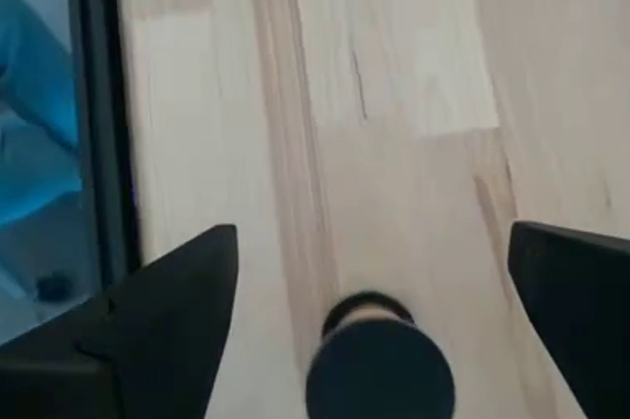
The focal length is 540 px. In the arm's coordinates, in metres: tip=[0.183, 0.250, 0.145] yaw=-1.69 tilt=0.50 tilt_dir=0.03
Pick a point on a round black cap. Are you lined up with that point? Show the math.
Round black cap: at (380, 382)
Spot straight below the gripper: (377, 239)
Error right in the picture ~ 0.000 m
Error up in the picture ~ -0.041 m
Picture right, in the arm's axes = (cos(yaw), sin(yaw)) = (cos(-1.69), sin(-1.69)) = (-0.119, -0.993)
Picture up, in the arm's axes = (-sin(yaw), cos(yaw)) = (0.993, -0.119)
Move = error right * picture right + error up * picture up = 0.000 * (-0.119, -0.993) + (-0.041) * (0.993, -0.119) = (-0.041, 0.005) m
Goal = tip + move = (0.183, 0.250) + (-0.041, 0.005) = (0.142, 0.255) m
Length of the move = sqrt((-0.041)**2 + 0.005**2) = 0.041 m
Lined up (within 0.02 m)? 0.041 >= 0.02, so no
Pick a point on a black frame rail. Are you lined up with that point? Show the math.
Black frame rail: at (89, 61)
Spot straight below the gripper: (377, 239)
Error right in the picture ~ -0.153 m
Error up in the picture ~ 0.093 m
Picture right, in the arm's axes = (cos(yaw), sin(yaw)) = (cos(-1.69), sin(-1.69)) = (-0.119, -0.993)
Picture up, in the arm's axes = (-sin(yaw), cos(yaw)) = (0.993, -0.119)
Move = error right * picture right + error up * picture up = -0.153 * (-0.119, -0.993) + 0.093 * (0.993, -0.119) = (0.111, 0.141) m
Goal = tip + move = (0.183, 0.250) + (0.111, 0.141) = (0.294, 0.391) m
Length of the move = sqrt(0.111**2 + 0.141**2) = 0.179 m
Lined up (within 0.02 m)? 0.179 >= 0.02, so no
